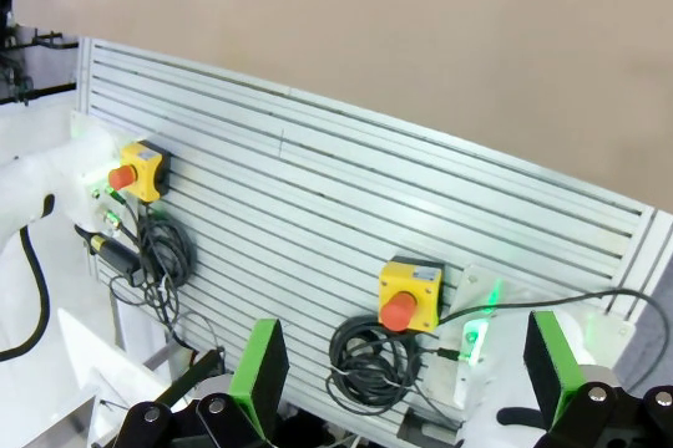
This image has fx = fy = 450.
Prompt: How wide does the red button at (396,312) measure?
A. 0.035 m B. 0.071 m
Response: A

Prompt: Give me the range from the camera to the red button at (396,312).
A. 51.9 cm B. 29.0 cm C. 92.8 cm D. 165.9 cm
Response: A

